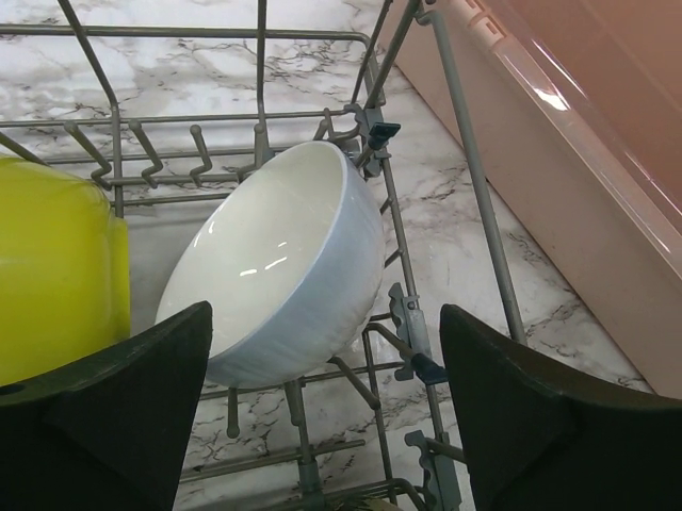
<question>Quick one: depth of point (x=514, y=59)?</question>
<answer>roughly 233 mm</answer>
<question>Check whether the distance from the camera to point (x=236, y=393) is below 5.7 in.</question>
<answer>no</answer>
